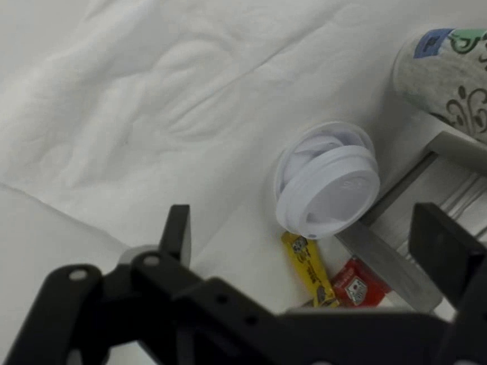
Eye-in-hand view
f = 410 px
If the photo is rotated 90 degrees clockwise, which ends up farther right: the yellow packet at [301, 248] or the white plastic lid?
the white plastic lid
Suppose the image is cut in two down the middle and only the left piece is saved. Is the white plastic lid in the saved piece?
no
